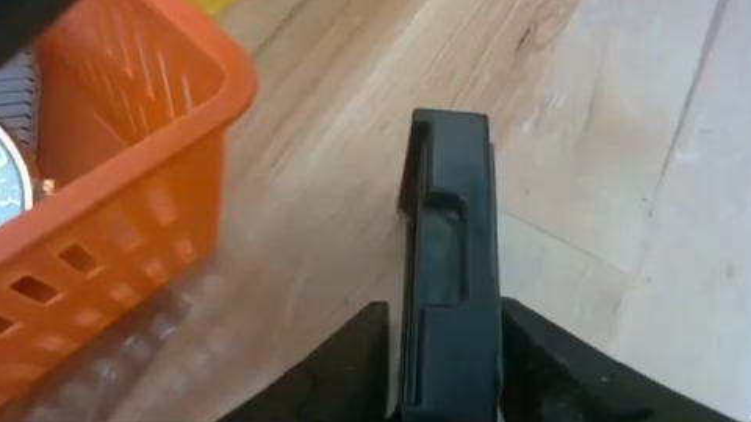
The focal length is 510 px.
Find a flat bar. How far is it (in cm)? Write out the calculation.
Pixel: (451, 308)
Edge pixels: (408, 270), (498, 275)
Size in the image = sqrt((498 - 408)^2 + (275 - 270)^2) = 90 px
True size: about 1.6 cm
Distance = focal length * true size / size in the image = 510 * 1.6 / 90 = 9.1 cm
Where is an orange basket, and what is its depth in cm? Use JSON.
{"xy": [99, 183], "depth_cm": 6.9}
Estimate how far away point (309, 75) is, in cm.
14.5
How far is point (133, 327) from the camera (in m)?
0.109
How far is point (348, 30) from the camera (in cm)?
15.5
